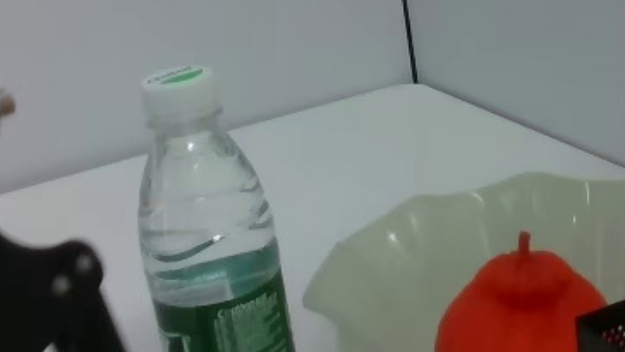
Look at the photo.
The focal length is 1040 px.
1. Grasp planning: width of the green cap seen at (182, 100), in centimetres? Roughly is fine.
3
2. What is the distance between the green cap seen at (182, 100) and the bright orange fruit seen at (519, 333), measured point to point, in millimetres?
176
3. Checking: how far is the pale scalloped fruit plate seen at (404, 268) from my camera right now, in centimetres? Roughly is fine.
57
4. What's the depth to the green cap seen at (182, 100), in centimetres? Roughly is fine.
44
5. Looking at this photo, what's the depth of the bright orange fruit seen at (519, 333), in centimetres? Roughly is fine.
45
